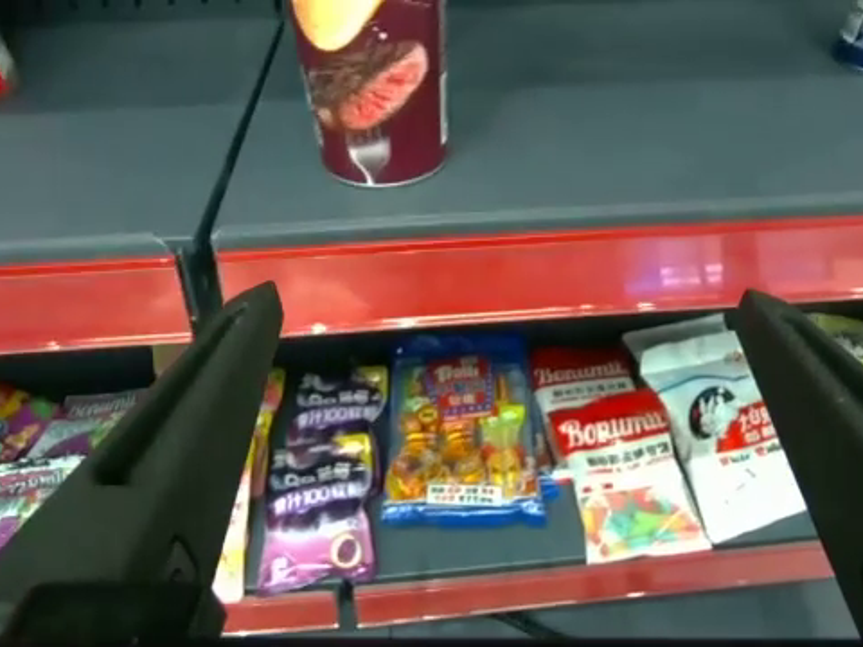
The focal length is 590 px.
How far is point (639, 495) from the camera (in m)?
0.586
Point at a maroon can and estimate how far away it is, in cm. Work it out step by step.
Pixel: (371, 42)
Opposite edges: (307, 93), (444, 91)
Size in the image = √((444 − 307)² + (93 − 91)²) = 137 px
Actual size ≈ 6.1 cm
Distance = focal length × actual size / size in the image = 590 × 6.1 / 137 = 26.3 cm
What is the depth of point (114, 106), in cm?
34.5
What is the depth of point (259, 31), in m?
0.426
